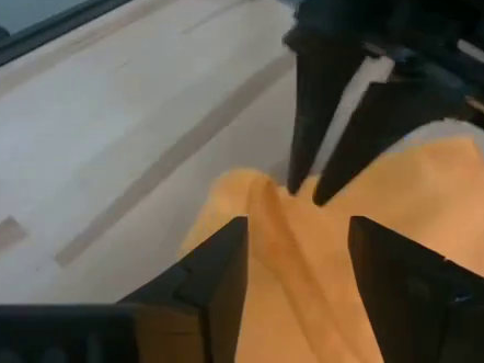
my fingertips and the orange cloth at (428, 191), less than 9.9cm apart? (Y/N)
N
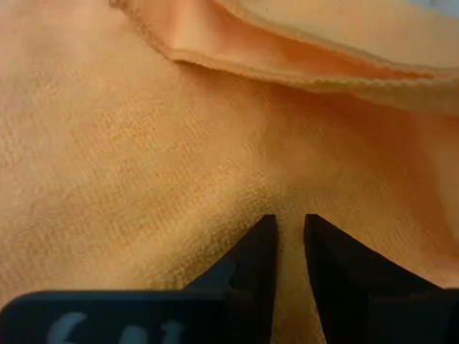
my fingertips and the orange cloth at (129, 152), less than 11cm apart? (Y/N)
Y
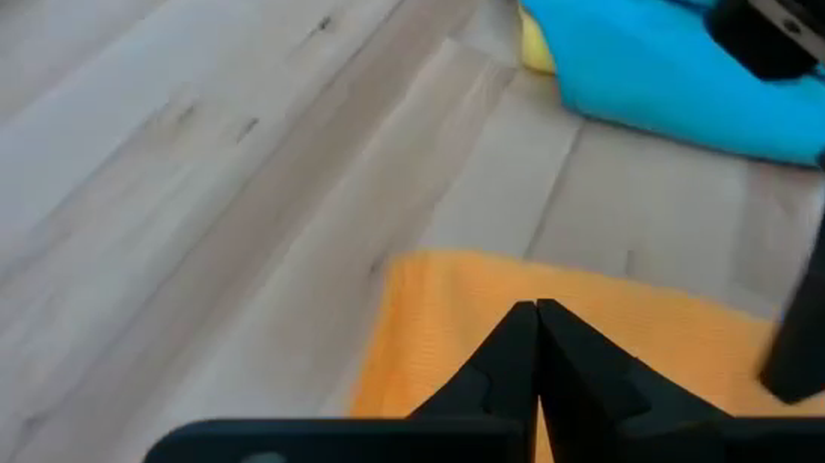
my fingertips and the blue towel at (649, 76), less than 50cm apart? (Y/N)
Y
